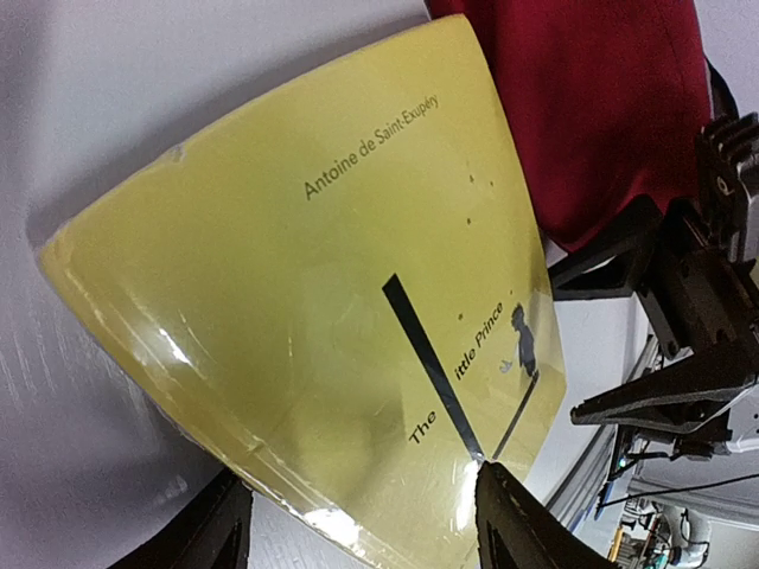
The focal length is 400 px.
- wrist cam up-down from the gripper's centerline to the yellow book: Up: 49 millimeters.
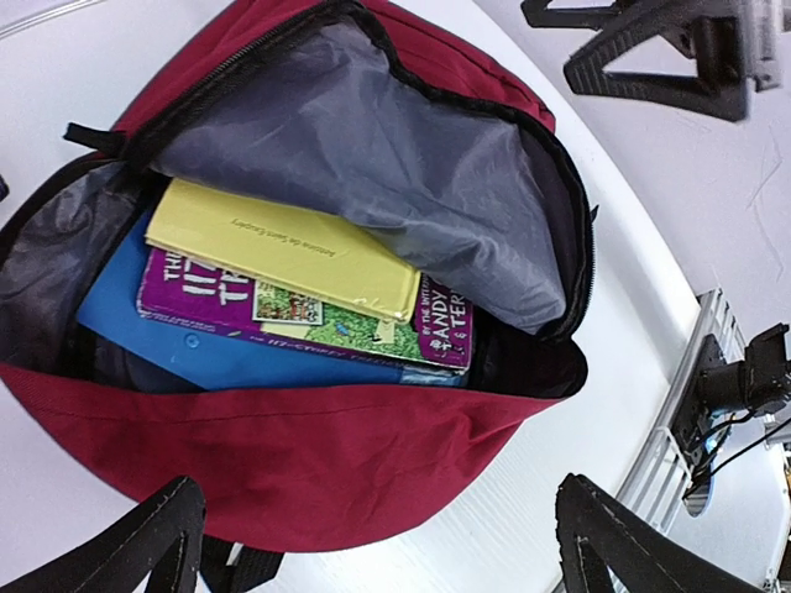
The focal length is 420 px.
- wrist cam up-down from the gripper's centerline to the yellow book: Up: 9 millimeters.
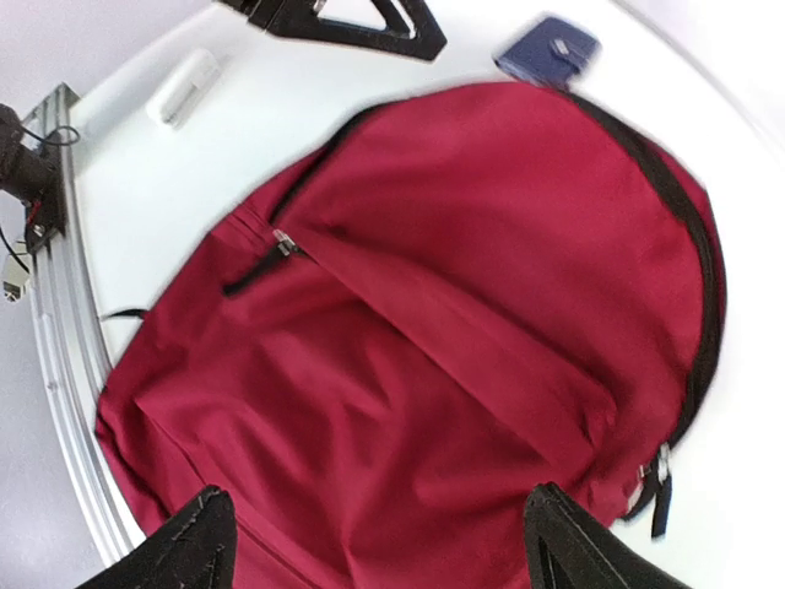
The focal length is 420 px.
- wrist cam up-down from the gripper's centerline to the black zipper at pixel (658, 481): Down: 91 millimeters.
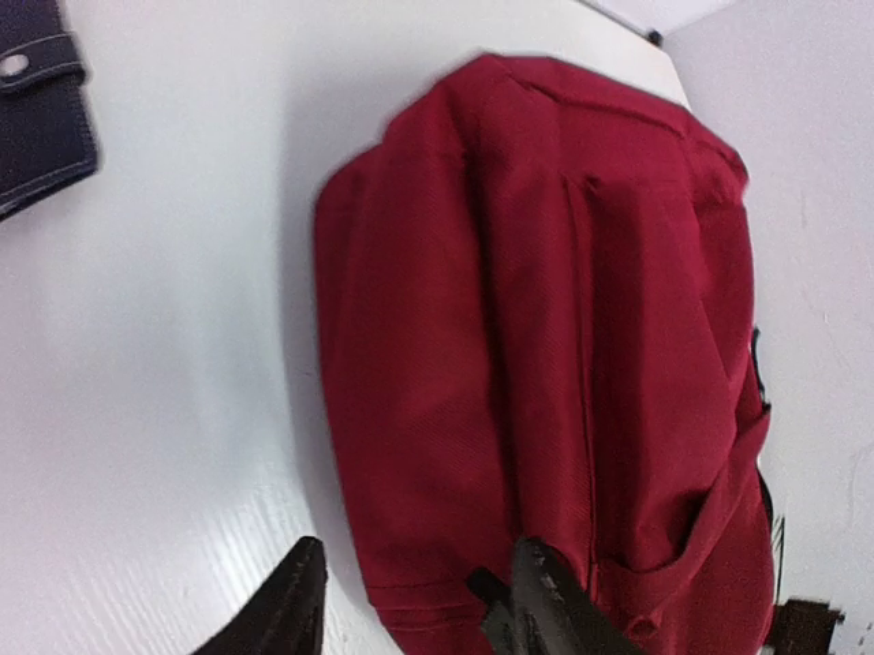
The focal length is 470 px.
- wrist cam up-down from the gripper's centerline to the wallet at pixel (47, 139): Up: 94 millimeters.
